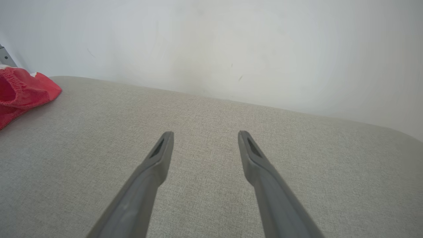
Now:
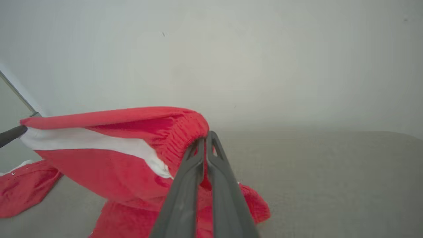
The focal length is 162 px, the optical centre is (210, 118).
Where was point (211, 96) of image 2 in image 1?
[210, 56]
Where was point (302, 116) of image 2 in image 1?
[299, 94]
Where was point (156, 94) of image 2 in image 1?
[146, 42]
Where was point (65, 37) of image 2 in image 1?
out of view
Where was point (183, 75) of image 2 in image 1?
[184, 24]
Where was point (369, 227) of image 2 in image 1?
[371, 192]
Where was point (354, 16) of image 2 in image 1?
out of view
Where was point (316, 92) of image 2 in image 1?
[320, 69]
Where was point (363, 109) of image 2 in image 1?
[357, 95]
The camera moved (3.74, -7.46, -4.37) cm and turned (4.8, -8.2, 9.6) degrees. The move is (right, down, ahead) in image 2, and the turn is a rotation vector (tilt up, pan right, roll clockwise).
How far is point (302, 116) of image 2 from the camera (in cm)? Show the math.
In image 1: (299, 94)
Lens distortion: small
Without the rotation = (299, 94) rotated by (-4.8, 8.2, -9.6) degrees = (326, 88)
Parallax in y = 88 - 116 = -28 px
Pixels from centre = 88 - 118 = -30 px
Depth = (focal length * move down - pixels from centre * move ahead) / parallax = (162 * (-7.46) - (-30) * (-4.37)) / (-28) = (-1208.52 - 131.1) / (-28) = -1339.62 / (-28) = 47.8 cm
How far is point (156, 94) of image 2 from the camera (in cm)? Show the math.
In image 1: (146, 42)
Lens distortion: small
Without the rotation = (146, 42) rotated by (-4.8, 8.2, -9.6) degrees = (163, 70)
Parallax in y = 70 - 94 = -24 px
Pixels from centre = 70 - 118 = -48 px
Depth = (focal length * move down - pixels from centre * move ahead) / parallax = (162 * (-7.46) - (-48) * (-4.37)) / (-24) = (-1208.52 - 209.76) / (-24) = -1418.28 / (-24) = 59.1 cm
